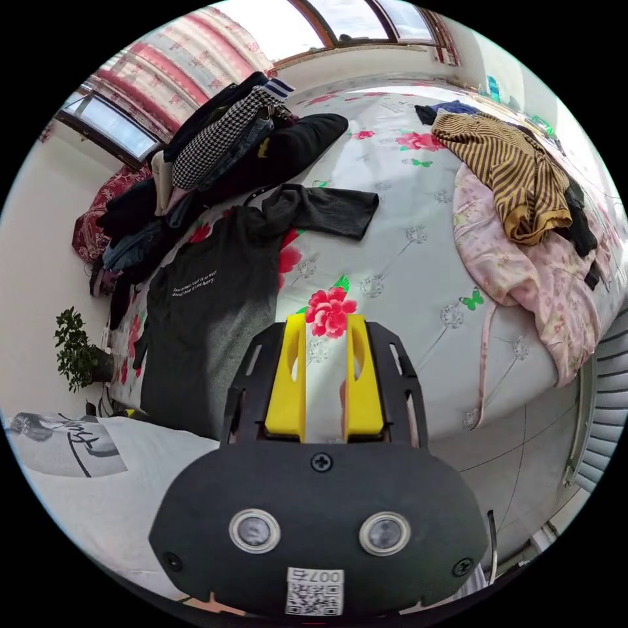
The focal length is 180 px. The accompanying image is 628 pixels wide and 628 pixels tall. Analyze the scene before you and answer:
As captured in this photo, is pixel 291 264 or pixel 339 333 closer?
pixel 339 333

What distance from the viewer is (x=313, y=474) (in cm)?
4.1

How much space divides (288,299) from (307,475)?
0.290 meters

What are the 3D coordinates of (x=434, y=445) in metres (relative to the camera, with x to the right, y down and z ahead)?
(0.168, 0.175, 0.185)

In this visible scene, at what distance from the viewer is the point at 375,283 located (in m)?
0.267

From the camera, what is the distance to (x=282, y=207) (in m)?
0.337

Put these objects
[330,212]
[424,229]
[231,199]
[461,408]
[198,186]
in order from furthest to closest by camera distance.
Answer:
[231,199]
[198,186]
[330,212]
[424,229]
[461,408]

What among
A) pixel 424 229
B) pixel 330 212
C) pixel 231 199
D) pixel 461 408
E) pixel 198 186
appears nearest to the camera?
pixel 461 408

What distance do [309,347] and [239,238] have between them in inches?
12.29

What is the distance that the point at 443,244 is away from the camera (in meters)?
0.241

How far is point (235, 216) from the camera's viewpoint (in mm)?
437

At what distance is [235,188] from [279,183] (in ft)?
0.511

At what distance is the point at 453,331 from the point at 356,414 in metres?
0.228

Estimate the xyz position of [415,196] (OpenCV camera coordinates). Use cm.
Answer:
(19.9, -23.8, 27.8)

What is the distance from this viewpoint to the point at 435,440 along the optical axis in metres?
0.186

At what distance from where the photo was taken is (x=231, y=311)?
0.359m

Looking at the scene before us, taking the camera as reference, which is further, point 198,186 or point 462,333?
point 198,186

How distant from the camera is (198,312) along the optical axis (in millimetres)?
406

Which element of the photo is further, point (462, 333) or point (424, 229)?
point (424, 229)

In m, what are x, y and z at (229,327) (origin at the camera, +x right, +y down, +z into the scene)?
(-0.173, 0.017, 0.352)

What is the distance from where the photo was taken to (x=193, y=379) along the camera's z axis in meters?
0.358

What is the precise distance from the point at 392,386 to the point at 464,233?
30.6 centimetres

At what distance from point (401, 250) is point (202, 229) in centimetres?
65.8
